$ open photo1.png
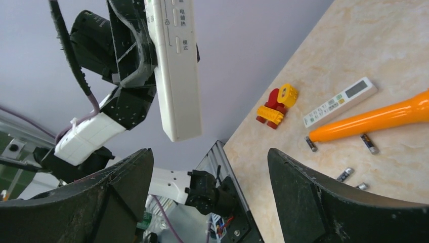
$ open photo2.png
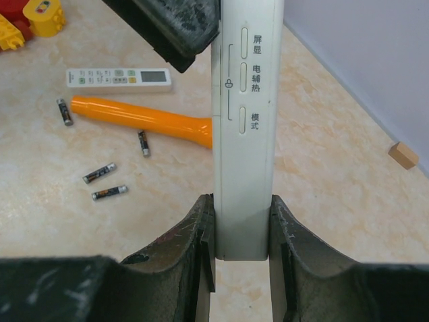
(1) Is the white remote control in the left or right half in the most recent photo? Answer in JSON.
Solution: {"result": "left"}
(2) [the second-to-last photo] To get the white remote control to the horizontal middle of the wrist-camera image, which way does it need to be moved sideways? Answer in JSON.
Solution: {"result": "left"}
